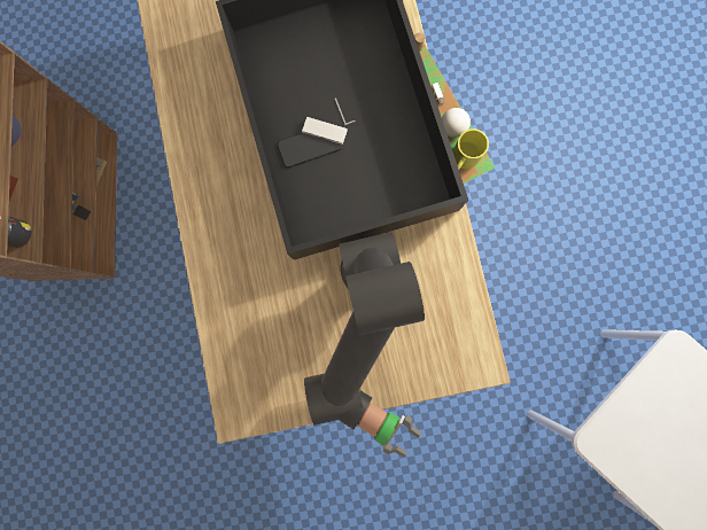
Q1. Out of the block @ 324,130 and the point at 455,92, which is closer in?
A1. the block @ 324,130

Q2. Compute the norm of the vector from the mug @ 471,147 to the ball @ 456,122.
A2. approximately 0.08 meters

Q3. Camera-to-point at 624,295 range?
A3. approximately 2.08 meters

Q4. Need the closer of the point at 403,26 and the point at 587,77 to the camera.
A4. the point at 403,26

Q5. Depth check: which is nearer the camera, the ball @ 456,122 or the point at 157,164?
A5. the ball @ 456,122

Q6. What's the depth to the mug @ 471,147?
A6. approximately 1.37 meters

